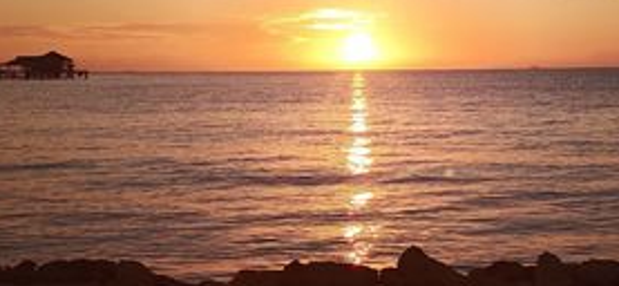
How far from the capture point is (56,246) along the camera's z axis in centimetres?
2408

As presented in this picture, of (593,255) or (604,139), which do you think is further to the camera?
(604,139)

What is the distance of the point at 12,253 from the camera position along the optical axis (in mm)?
23436

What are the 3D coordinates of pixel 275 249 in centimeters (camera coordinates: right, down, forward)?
(-74, 239, 2314)

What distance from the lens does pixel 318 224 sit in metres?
27.0

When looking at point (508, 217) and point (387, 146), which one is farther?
point (387, 146)

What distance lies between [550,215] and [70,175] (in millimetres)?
19345

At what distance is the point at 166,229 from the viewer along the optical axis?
2607 cm

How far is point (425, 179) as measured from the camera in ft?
125

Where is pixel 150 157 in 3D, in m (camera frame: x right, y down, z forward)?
(-7.16, 0.65, 47.15)

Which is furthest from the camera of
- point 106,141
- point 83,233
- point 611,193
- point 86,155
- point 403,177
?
point 106,141

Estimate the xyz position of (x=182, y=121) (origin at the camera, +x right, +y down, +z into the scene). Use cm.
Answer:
(-987, -167, 8064)

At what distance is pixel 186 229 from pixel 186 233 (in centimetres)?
67

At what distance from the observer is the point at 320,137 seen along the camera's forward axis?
211ft

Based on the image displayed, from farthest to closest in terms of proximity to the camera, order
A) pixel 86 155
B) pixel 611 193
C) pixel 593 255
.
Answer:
pixel 86 155
pixel 611 193
pixel 593 255

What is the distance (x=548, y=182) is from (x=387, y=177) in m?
6.58

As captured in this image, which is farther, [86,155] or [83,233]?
[86,155]

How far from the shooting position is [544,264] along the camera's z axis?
42.0ft

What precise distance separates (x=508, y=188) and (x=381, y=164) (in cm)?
1169

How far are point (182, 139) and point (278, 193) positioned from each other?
88.8 ft

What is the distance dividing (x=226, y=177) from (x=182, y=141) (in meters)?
20.4

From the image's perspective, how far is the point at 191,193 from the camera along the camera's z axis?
33.5 metres

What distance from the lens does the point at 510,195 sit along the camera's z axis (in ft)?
105
